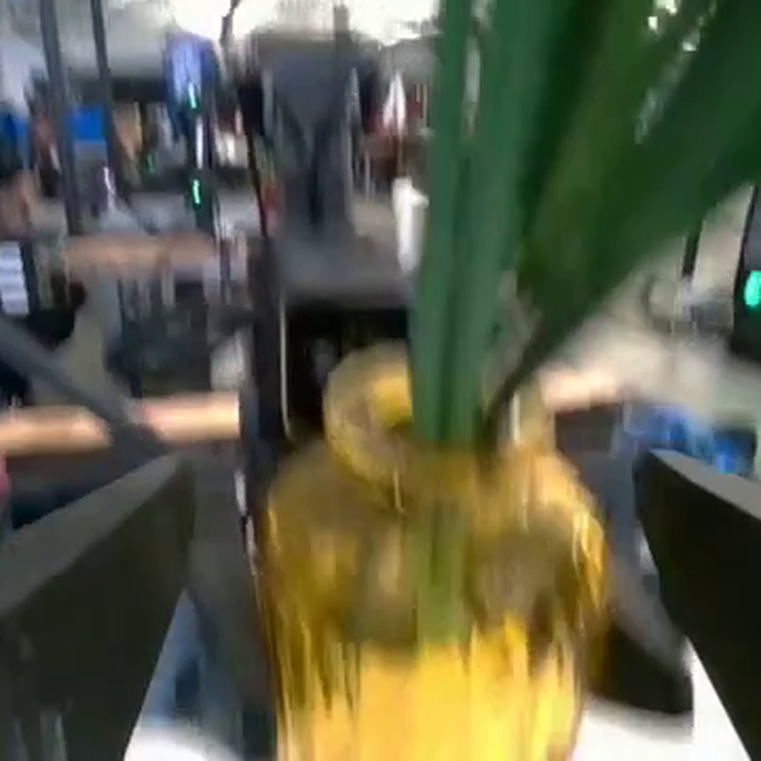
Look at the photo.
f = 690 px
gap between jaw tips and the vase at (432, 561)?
approx 0.4 inches

